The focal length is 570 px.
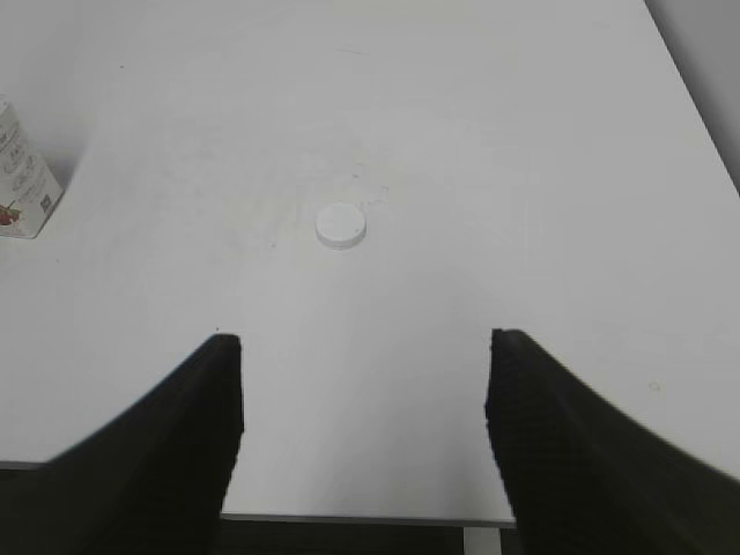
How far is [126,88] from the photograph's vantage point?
541 mm

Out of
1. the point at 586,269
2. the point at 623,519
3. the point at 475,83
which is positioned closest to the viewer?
the point at 623,519

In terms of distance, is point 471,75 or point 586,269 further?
point 471,75

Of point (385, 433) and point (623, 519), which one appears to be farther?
point (385, 433)

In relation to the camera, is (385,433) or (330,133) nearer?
(385,433)

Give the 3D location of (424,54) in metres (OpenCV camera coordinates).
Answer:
(0.053, -0.205, 0.579)

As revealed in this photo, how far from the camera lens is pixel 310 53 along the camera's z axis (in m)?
0.578

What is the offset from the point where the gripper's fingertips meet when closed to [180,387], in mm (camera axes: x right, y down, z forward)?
(-30, -4, -28)

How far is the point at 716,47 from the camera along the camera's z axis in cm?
57.1

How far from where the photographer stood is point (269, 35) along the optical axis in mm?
596

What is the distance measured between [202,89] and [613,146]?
1.247ft

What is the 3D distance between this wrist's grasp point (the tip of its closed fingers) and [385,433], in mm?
241

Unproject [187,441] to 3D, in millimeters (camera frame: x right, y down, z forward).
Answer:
(-28, 28, 88)

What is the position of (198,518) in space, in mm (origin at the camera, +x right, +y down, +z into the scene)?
(-28, 43, 93)

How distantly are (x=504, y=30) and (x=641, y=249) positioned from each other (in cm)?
29.7

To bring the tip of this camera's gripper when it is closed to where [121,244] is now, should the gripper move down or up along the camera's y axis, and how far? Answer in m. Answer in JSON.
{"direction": "up", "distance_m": 0.034}

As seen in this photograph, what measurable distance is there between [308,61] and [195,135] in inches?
5.64

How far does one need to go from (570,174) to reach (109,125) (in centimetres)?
40.6

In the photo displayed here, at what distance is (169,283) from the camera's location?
1.345 feet

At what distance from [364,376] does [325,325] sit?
0.047 m

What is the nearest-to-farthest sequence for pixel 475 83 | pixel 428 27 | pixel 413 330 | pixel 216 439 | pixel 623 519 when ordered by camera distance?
pixel 623 519 < pixel 216 439 < pixel 413 330 < pixel 475 83 < pixel 428 27

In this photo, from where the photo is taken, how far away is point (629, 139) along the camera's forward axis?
1.666 feet

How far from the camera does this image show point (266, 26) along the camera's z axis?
0.604 m

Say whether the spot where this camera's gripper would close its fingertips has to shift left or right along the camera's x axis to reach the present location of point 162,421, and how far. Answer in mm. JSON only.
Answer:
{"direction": "left", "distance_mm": 30}

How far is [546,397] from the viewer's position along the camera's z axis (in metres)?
0.090

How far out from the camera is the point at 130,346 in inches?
14.95

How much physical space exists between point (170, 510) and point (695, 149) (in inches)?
21.19
